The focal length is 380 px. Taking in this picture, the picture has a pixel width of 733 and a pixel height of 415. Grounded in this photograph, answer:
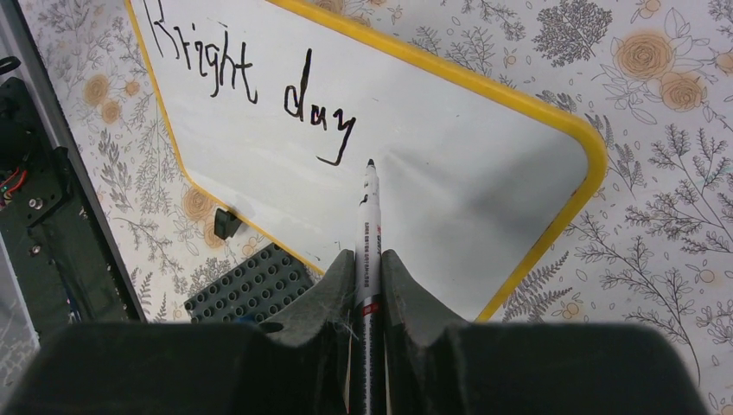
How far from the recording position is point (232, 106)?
24.9 cm

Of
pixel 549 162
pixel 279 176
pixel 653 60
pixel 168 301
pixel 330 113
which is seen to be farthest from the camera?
pixel 168 301

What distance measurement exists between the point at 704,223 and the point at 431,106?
25.1 cm

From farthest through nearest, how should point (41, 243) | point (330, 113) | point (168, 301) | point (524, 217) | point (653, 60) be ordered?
point (41, 243) → point (168, 301) → point (653, 60) → point (330, 113) → point (524, 217)

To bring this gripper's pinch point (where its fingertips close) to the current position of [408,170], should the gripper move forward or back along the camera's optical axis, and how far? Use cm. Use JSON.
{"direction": "forward", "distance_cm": 4.4}

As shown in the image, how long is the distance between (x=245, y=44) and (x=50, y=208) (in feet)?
1.291

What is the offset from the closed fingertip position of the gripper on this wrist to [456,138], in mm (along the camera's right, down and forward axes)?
(39, -51, 17)

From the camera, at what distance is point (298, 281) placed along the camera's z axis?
340 mm

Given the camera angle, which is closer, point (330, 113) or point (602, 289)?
point (330, 113)

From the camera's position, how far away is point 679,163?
11.07 inches

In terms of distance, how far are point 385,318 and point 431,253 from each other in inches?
4.73

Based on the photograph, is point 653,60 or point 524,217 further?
point 653,60

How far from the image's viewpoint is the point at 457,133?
0.539 feet

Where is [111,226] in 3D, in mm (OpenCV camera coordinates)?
(-292, 16, 419)

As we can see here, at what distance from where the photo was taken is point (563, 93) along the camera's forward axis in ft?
1.017

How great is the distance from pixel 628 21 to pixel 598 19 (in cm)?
2.2

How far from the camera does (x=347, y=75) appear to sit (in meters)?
0.180

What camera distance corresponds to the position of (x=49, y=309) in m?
0.422

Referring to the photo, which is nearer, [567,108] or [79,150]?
[567,108]

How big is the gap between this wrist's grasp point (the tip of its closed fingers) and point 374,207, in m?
0.020

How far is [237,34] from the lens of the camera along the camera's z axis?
20.5cm

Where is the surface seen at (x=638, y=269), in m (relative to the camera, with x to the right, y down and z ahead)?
(0.203, 0.044, 0.280)

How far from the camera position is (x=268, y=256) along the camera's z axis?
0.347m

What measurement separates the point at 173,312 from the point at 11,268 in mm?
244

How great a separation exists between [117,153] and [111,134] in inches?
1.09

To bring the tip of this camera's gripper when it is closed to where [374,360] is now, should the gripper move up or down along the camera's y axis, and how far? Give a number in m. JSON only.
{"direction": "down", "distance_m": 0.022}

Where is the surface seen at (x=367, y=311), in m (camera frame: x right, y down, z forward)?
(-0.001, 0.031, 0.114)
